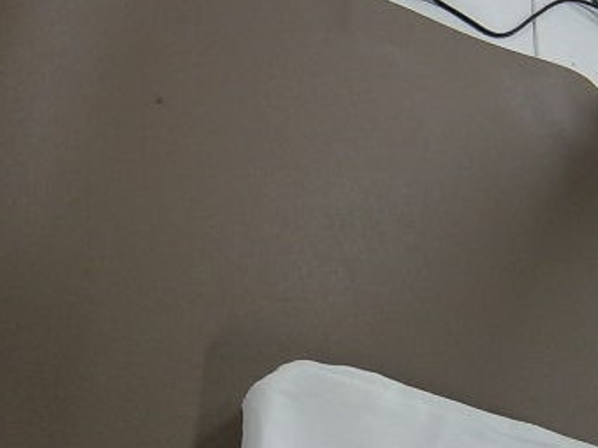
> checking depth order, pixel 391,225 or pixel 226,404 nearer the camera?
pixel 226,404
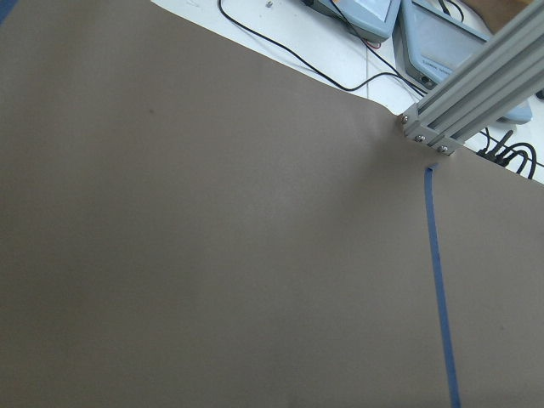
> checking depth order, pixel 271,389 or pixel 478,52 nearer the camera?
pixel 271,389
